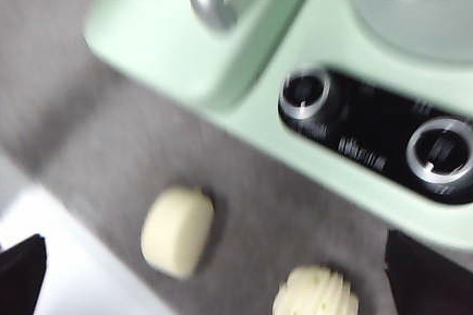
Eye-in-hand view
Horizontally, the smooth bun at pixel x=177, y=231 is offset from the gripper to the left.
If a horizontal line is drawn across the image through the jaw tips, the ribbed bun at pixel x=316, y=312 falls below it.
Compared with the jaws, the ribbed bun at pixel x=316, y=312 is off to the right.
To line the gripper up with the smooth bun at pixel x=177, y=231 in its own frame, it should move 2.9 cm left and 12.7 cm down.
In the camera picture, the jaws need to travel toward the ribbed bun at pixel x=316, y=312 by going down.
